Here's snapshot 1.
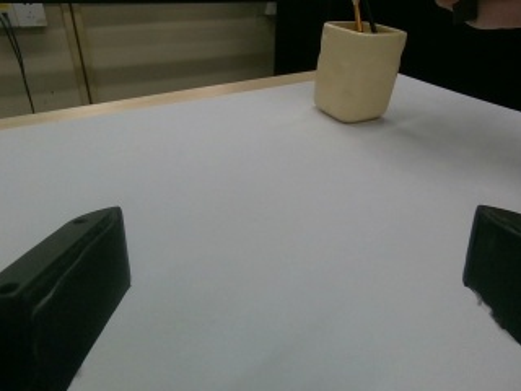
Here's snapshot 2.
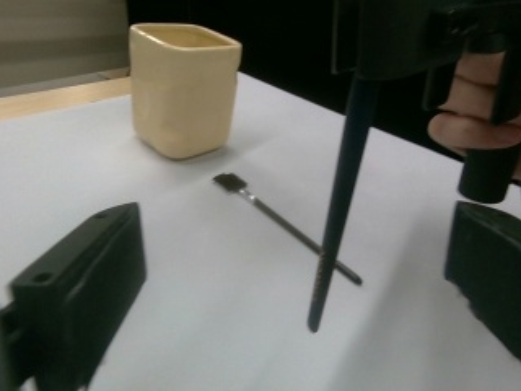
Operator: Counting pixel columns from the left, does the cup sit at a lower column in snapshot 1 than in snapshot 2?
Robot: no
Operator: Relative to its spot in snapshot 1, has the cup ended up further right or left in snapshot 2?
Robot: left
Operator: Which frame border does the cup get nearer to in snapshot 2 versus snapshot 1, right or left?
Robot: left
